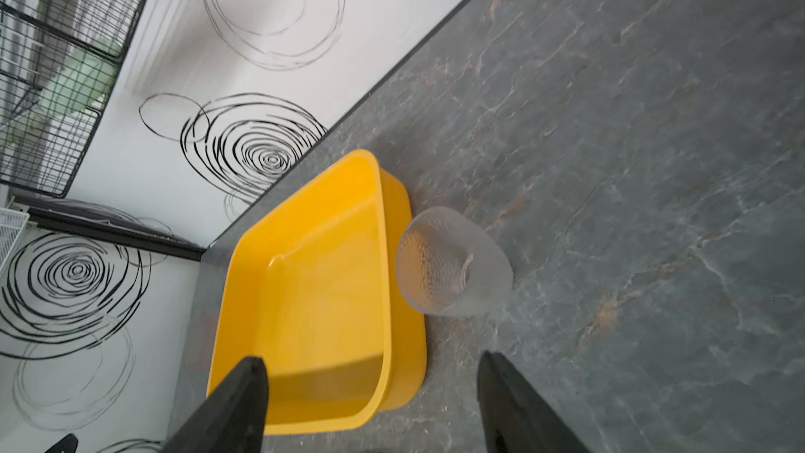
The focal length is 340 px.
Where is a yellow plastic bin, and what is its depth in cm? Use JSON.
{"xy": [315, 310], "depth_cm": 45.0}
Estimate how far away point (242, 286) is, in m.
0.54
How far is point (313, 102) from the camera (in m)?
0.61
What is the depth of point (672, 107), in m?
0.24
